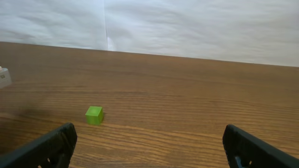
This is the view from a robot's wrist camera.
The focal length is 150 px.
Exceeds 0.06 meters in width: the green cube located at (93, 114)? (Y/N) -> N.
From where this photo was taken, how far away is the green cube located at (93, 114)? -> Around 0.308 meters.
